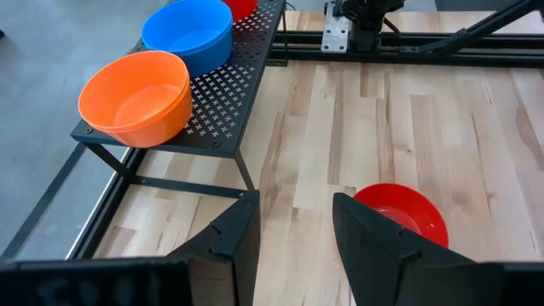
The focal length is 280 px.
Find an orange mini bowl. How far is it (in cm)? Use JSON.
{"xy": [134, 97], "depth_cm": 34.2}
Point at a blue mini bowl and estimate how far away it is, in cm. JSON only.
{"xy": [188, 29], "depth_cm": 40.3}
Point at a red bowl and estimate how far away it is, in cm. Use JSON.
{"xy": [395, 200], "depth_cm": 36.5}
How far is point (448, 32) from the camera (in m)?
0.533
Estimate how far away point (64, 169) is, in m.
1.558
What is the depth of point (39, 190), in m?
1.493
